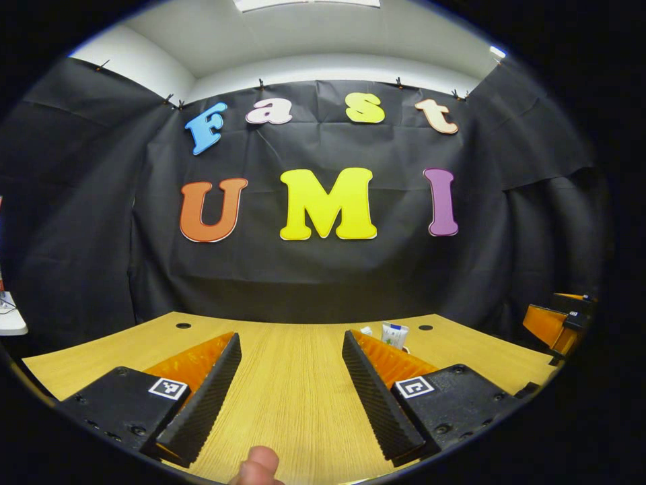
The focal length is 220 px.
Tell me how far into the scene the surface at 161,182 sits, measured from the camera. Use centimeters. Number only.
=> 52.7
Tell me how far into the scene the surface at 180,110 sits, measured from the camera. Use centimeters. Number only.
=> 57.9
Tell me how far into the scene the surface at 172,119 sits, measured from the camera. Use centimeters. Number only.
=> 56.4
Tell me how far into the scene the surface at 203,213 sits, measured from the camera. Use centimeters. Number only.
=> 53.6
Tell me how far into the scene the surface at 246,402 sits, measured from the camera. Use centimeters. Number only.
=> 20.1
